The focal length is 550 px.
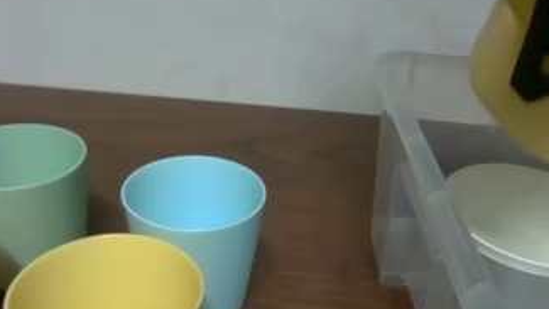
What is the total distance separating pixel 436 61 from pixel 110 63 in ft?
1.247

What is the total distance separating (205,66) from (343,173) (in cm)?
20.5

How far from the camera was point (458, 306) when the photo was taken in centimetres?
17.0

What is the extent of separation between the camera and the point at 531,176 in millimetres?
383

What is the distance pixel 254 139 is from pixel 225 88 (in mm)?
93

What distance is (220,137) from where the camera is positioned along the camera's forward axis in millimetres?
552

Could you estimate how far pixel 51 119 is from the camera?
566 millimetres

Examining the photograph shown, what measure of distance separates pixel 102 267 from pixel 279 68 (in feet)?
1.242

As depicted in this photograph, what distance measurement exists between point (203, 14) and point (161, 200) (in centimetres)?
30.7

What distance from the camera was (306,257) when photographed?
0.392m

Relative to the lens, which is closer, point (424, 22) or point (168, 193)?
point (168, 193)

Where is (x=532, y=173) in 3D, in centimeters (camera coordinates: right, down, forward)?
(18.8, 1.3, 38.4)

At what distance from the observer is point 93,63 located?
0.617 meters

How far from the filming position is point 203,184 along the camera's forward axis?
1.099 feet

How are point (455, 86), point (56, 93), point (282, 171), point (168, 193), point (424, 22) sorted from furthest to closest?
point (56, 93) → point (424, 22) → point (282, 171) → point (455, 86) → point (168, 193)

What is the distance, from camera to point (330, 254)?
396mm

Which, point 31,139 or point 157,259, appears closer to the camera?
point 157,259

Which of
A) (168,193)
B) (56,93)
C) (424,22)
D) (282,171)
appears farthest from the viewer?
(56,93)

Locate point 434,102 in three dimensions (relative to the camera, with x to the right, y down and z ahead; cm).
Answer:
(11.2, -3.6, 37.9)

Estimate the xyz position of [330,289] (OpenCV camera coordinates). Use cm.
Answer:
(3.8, 9.1, 36.2)

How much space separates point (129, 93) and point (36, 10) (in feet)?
0.394

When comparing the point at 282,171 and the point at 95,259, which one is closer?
the point at 95,259

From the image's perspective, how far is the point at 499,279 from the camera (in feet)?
1.014
